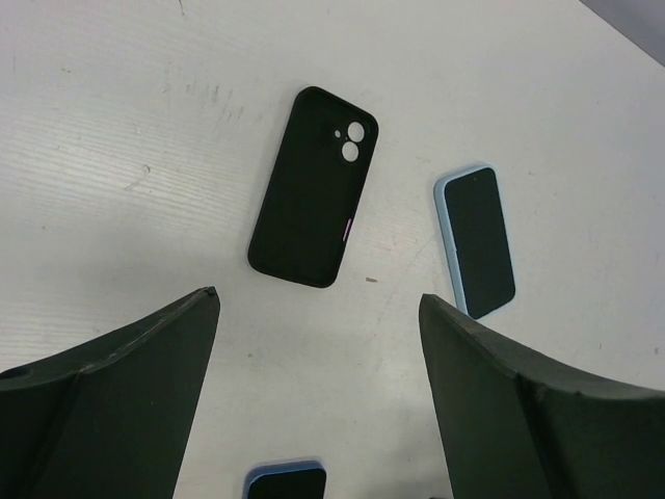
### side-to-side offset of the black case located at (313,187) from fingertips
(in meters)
0.011 meters to the left

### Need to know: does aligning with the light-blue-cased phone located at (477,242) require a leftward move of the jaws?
no

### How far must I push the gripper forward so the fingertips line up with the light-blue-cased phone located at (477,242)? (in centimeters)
18.6 centimeters

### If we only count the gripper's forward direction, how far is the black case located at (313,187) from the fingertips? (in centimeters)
16.8 centimeters

